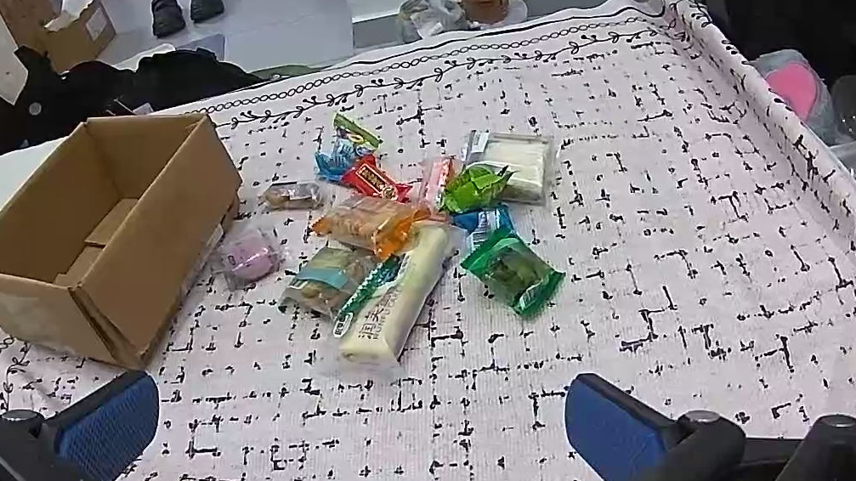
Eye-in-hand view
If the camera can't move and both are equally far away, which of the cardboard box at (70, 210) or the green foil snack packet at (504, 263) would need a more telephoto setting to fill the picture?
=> the green foil snack packet
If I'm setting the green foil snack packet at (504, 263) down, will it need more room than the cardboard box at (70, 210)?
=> no
